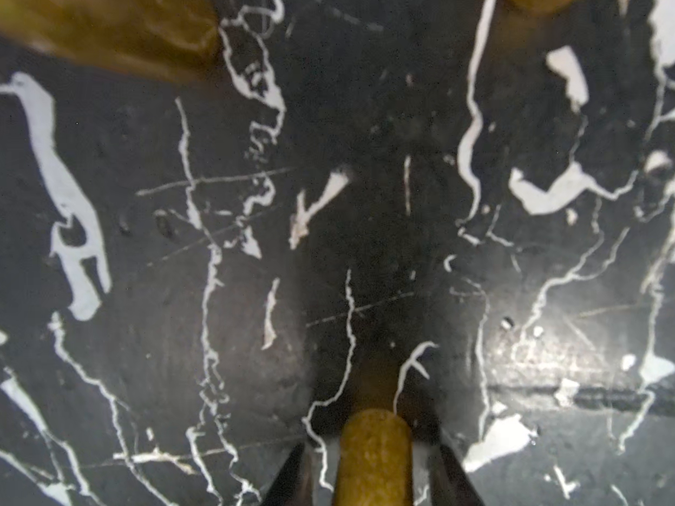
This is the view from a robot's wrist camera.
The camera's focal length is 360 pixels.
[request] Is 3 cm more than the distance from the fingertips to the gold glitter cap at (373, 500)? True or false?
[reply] True.
